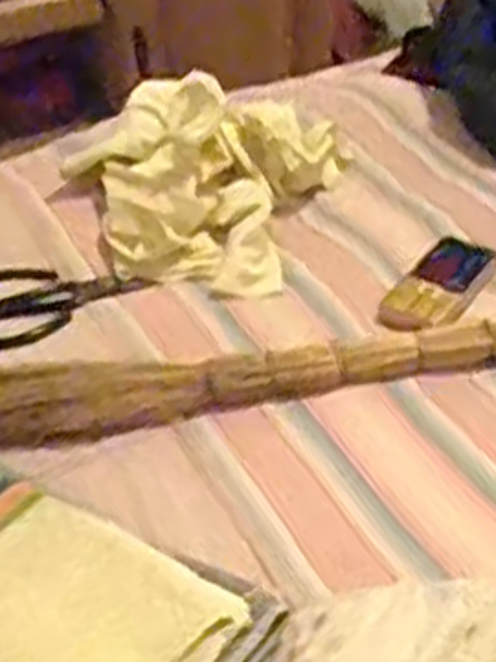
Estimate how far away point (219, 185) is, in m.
0.983
